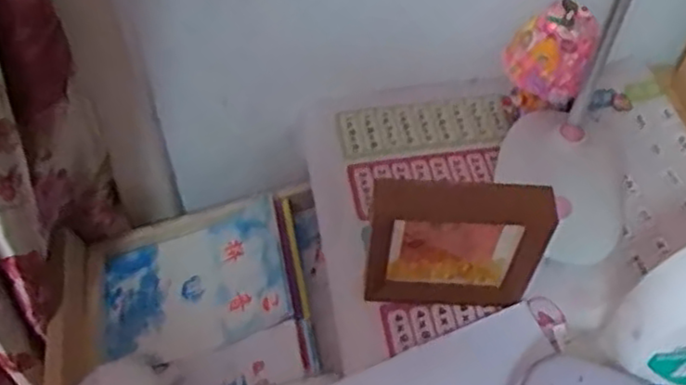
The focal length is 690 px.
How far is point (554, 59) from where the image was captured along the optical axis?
567mm

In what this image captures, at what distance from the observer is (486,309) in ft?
1.751

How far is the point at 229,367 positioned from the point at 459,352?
205mm

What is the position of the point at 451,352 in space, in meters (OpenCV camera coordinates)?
(0.079, 0.117, 0.504)

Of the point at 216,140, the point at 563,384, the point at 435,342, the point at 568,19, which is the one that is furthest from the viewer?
the point at 216,140

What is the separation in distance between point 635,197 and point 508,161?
0.112 meters

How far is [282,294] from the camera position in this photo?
614 millimetres

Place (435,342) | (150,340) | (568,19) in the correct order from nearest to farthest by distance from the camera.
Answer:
(435,342), (568,19), (150,340)

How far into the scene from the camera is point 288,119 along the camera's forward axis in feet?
2.308

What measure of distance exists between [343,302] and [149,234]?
0.213 m

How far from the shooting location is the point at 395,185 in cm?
45.4

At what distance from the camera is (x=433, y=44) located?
2.198 ft

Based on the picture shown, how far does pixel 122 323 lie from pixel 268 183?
0.210 m

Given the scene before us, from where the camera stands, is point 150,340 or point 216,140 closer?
point 150,340

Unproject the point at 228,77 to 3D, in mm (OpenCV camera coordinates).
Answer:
(-108, -109, 653)

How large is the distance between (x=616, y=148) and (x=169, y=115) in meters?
0.423

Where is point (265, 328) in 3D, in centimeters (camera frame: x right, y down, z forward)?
(-6.8, 12.0, 60.3)

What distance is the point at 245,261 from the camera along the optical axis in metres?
0.647

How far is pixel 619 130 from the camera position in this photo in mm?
649

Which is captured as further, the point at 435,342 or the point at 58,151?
the point at 58,151

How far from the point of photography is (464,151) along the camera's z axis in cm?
63.2

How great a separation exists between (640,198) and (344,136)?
0.265 metres

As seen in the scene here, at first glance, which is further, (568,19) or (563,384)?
(568,19)
